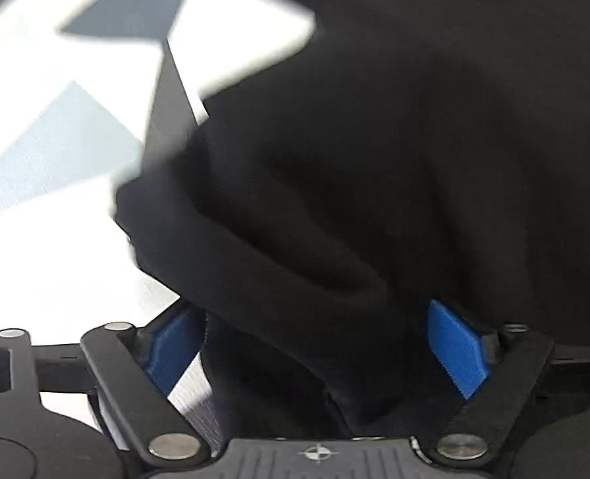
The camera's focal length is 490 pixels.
Operator: Distance from camera: which is greater, point x=35, y=99 or point x=147, y=310?
Robot: point x=35, y=99
Operator: What's the camera depth reading for point x=85, y=6?
Robot: Estimated at 0.335 m.
Operator: the depth at the white table located at x=18, y=68?
Robot: Around 0.307 m.
Operator: depth from camera for point x=135, y=309
Robot: Roughly 0.231 m.
Operator: In this image, is point x=52, y=454 over 0.12 m away from the camera? Return a boolean.
Robot: false
Operator: What is the distance between the camera and point x=130, y=273?
Robot: That's 0.240 m.
Operator: How far is point x=28, y=269 from where the picture was taken?
Robot: Roughly 0.242 m from the viewpoint.
